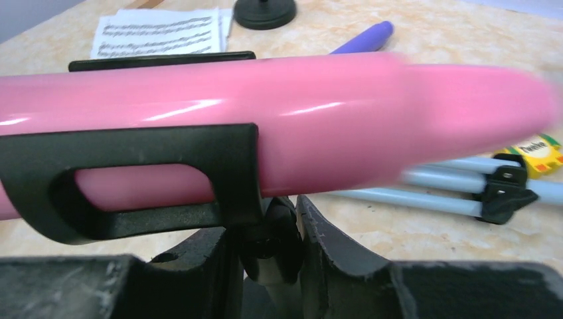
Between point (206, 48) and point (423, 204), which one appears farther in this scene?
point (206, 48)

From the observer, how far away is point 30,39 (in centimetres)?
51.3

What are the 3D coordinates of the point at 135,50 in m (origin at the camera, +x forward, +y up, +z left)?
(0.461, 0.179, 0.238)

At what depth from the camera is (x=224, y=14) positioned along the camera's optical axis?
51.2 cm

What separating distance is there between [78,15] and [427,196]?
0.685 meters

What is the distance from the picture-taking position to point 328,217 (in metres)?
0.273

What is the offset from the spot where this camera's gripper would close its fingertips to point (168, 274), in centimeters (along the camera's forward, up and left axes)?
(-11.6, 0.8, 0.9)

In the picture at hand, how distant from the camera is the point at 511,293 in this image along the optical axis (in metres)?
0.032

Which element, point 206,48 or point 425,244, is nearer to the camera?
point 425,244

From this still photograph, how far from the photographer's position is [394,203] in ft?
0.848

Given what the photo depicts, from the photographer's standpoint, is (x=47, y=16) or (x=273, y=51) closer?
(x=273, y=51)

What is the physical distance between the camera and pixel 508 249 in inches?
9.63

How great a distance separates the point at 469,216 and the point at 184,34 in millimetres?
482

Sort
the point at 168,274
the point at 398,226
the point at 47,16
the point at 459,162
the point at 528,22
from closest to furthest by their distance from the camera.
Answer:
the point at 168,274, the point at 459,162, the point at 398,226, the point at 528,22, the point at 47,16

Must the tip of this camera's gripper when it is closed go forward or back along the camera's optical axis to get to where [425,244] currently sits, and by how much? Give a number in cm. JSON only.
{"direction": "forward", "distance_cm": 10.4}

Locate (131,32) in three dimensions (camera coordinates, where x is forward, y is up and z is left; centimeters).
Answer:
(48.9, 22.2, 25.9)

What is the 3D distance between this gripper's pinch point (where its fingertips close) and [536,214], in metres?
0.265

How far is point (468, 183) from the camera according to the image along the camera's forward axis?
24.4 cm

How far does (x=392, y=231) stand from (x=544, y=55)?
36.0 cm

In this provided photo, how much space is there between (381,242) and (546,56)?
0.375 m

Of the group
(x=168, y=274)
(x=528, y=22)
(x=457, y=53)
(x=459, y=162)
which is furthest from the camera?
(x=528, y=22)

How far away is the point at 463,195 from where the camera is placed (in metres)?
0.264

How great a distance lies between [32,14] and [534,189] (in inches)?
33.30

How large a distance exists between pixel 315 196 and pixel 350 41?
9.03 inches

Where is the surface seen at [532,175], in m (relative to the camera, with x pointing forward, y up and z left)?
(0.273, -0.014, -0.242)

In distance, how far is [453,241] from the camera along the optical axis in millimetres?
252

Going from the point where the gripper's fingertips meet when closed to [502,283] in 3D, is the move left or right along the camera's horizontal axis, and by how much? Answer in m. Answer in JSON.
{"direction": "right", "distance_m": 0.030}
